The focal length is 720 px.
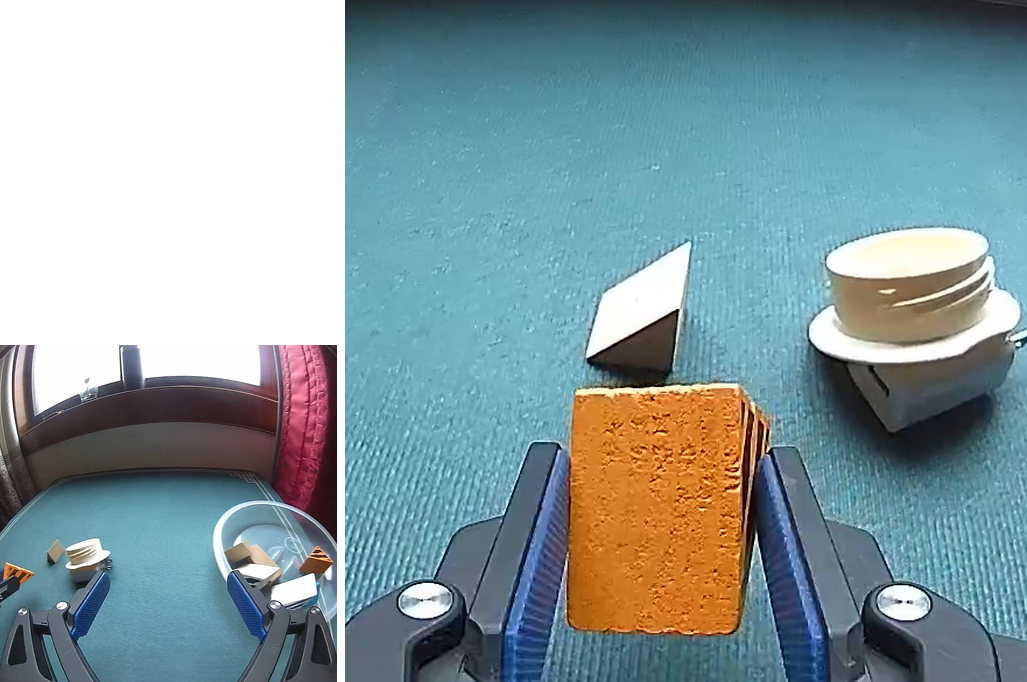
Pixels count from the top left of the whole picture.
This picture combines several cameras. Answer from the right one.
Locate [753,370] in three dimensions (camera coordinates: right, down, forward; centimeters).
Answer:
(2.1, 0.9, 22.3)

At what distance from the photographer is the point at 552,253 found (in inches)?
10.09

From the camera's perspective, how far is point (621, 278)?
9.76 inches

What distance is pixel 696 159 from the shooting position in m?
0.30

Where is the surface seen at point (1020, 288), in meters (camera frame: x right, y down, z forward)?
(0.129, -0.018, 0.255)

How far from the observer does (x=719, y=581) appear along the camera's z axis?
4.51 inches

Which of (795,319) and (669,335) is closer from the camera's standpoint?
(669,335)

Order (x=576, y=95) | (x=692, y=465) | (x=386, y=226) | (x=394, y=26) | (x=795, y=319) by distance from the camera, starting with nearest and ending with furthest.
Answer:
1. (x=692, y=465)
2. (x=795, y=319)
3. (x=386, y=226)
4. (x=576, y=95)
5. (x=394, y=26)

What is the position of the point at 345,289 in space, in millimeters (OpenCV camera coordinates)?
(-122, -17, 237)

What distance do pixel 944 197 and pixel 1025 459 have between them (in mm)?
132

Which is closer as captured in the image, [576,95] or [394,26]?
[576,95]

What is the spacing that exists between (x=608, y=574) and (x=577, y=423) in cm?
2.7

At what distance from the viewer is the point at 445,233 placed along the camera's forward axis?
260mm

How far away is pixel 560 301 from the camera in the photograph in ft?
0.79

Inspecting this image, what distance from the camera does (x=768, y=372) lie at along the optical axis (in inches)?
8.75

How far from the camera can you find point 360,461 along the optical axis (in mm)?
191

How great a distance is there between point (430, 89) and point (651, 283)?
0.666 ft

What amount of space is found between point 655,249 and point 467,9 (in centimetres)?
27.0

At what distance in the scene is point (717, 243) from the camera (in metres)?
0.26

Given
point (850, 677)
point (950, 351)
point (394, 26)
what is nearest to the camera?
point (850, 677)

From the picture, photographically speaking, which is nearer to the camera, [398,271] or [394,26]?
[398,271]

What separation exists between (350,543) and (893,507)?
148mm

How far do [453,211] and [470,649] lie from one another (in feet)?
0.73
